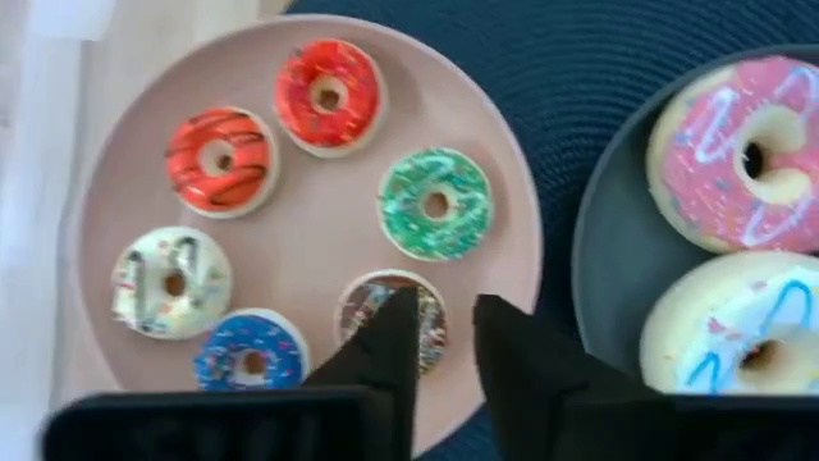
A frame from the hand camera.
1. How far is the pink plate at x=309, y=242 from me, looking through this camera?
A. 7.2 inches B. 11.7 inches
A
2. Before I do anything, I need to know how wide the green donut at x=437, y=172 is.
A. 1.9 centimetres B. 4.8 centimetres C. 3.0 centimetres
B
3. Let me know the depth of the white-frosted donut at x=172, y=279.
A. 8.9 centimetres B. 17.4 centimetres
B
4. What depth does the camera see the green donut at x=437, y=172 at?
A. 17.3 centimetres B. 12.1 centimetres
A
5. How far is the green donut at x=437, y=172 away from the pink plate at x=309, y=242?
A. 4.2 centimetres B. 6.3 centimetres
B
